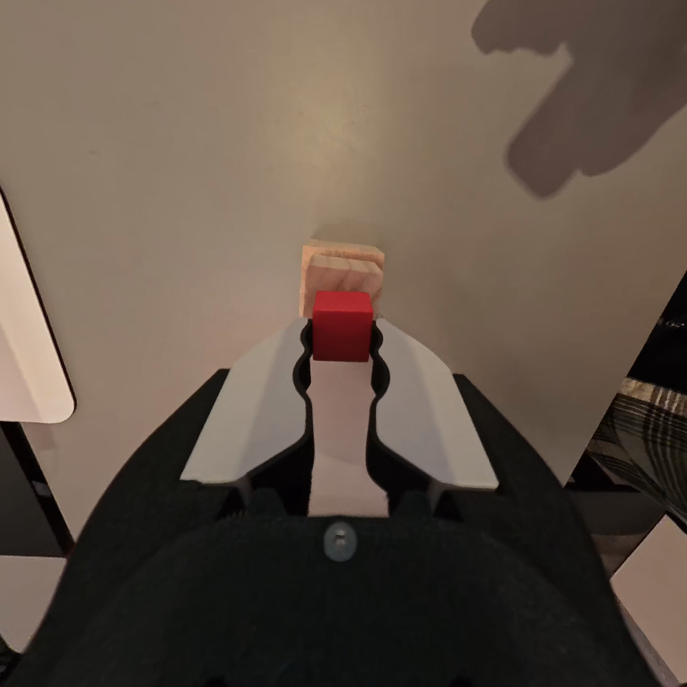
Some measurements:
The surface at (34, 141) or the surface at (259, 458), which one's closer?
surface at (259, 458)
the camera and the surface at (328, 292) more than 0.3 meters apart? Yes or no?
no
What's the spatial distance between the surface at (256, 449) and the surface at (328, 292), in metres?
0.084
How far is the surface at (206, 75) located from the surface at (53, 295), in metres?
0.203
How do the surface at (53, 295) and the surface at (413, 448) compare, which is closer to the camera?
surface at (413, 448)
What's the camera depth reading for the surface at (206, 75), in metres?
0.178
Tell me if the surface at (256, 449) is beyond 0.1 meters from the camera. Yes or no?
no
